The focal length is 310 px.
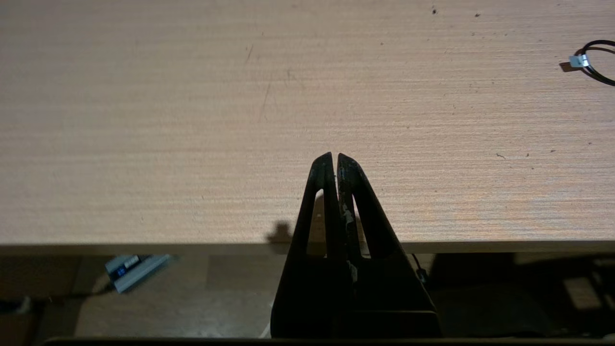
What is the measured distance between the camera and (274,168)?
248 mm

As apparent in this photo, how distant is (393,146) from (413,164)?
21 millimetres

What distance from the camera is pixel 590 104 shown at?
264 millimetres

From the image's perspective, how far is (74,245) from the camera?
235 mm

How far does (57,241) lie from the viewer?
0.763ft

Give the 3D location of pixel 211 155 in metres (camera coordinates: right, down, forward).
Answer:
(-0.077, -0.017, 0.254)

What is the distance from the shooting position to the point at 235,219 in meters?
0.233

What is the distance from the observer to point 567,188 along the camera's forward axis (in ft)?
0.773

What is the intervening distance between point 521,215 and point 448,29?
0.188 metres

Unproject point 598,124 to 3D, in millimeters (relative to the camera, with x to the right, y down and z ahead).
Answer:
(243, -44, 256)

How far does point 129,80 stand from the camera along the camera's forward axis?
0.285 metres

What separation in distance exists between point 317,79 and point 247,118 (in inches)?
2.87

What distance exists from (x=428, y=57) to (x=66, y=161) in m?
0.327

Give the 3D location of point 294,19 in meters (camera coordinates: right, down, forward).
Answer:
(-0.011, -0.156, 0.309)

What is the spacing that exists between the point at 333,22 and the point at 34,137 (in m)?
0.288

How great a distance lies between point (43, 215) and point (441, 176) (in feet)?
1.016

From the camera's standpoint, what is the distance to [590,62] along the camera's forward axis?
0.281 m

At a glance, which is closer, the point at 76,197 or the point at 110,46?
the point at 76,197

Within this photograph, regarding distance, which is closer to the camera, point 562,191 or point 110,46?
point 562,191

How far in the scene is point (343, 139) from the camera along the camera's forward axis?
0.839ft
